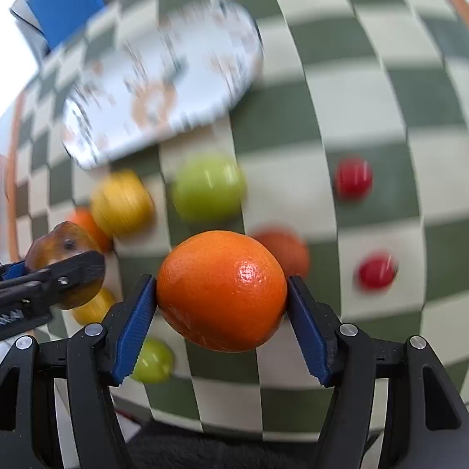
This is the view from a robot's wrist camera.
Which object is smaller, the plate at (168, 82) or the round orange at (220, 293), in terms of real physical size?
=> round orange
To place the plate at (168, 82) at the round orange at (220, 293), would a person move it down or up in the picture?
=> down
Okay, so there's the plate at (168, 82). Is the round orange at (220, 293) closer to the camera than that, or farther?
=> closer
